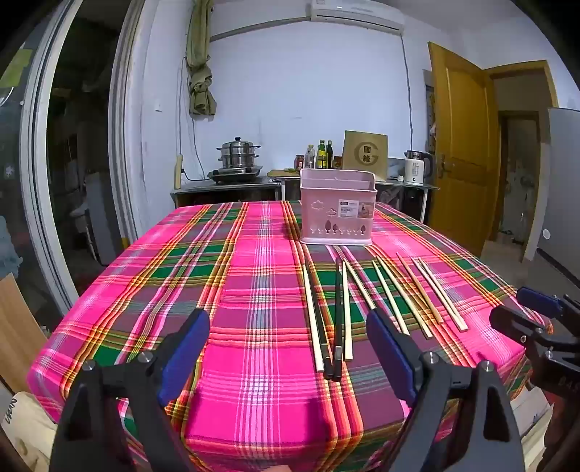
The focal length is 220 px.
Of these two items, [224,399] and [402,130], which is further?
[402,130]

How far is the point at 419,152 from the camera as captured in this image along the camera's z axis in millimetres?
1198

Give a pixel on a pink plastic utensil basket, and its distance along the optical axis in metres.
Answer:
(338,207), 0.400 metres

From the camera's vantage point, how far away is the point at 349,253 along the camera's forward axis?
1.276ft

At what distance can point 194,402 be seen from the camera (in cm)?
14.1

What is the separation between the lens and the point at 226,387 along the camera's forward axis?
0.16 metres

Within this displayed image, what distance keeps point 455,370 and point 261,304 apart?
0.23 m

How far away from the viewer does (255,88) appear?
143.5 cm

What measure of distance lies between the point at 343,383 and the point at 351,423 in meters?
0.04

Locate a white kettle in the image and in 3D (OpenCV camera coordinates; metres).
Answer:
(415, 169), at (0.857, -0.532, 1.235)

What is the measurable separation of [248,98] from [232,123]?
0.25 metres

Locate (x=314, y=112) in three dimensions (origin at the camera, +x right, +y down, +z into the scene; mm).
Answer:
(220, -1082, 1516)

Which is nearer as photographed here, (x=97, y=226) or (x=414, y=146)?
(x=97, y=226)

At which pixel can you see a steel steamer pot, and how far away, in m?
(237, 153), 1.371 m

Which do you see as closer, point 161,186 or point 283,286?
point 283,286

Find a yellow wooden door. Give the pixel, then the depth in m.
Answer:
(460, 145), 1.187 m

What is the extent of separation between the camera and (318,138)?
5.254 ft

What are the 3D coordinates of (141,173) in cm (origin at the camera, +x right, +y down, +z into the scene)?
(-80.6, -42.0, 99.5)

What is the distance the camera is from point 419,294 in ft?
0.88

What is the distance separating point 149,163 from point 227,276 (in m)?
1.13

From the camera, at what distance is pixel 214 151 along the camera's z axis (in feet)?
5.41
